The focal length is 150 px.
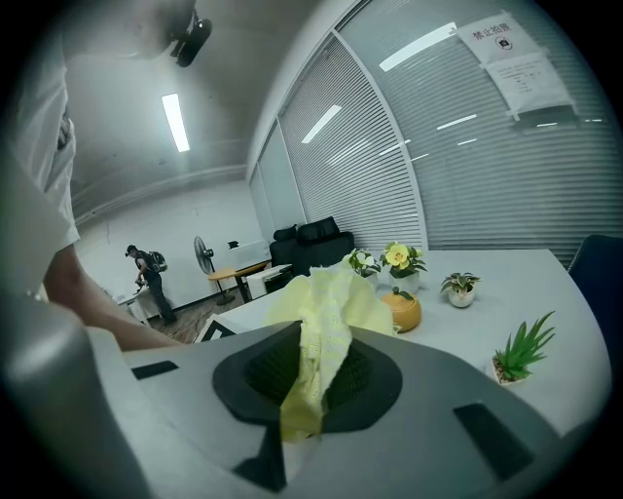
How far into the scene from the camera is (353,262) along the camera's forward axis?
16.52 inches

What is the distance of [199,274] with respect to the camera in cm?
276.0

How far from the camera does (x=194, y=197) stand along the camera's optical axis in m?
2.71

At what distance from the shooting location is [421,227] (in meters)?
0.64

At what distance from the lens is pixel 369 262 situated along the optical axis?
1.343ft

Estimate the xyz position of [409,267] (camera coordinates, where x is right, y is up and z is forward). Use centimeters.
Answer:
(25.4, -5.0, 33.2)

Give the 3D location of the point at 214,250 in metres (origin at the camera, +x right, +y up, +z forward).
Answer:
(-2.136, -0.067, 2.957)

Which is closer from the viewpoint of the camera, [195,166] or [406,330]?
[406,330]

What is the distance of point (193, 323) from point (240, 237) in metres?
2.04

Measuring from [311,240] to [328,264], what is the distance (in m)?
0.25

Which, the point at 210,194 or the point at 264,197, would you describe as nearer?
the point at 264,197

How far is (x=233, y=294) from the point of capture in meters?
2.77

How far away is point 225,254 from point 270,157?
7.603ft

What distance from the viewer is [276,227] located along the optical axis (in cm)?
239.5

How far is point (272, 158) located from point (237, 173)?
1.83 meters

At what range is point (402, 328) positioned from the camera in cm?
25.0

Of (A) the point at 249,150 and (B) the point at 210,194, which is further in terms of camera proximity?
(B) the point at 210,194
